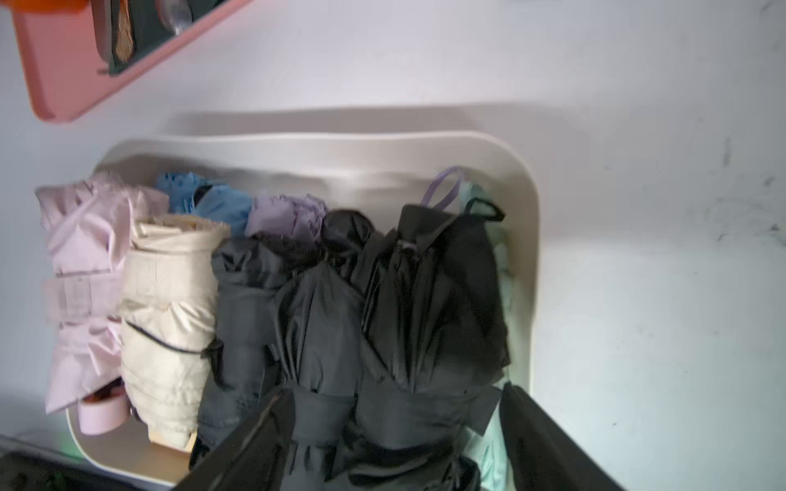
[request] Do we move right or left to line up with the black umbrella at [425, 298]?
[reply] right
[request] Project the fingertip-to-black umbrella at [425, 298] vector onto the approach axis: how long is it (meters)?
[reply] Looks like 0.054 metres.
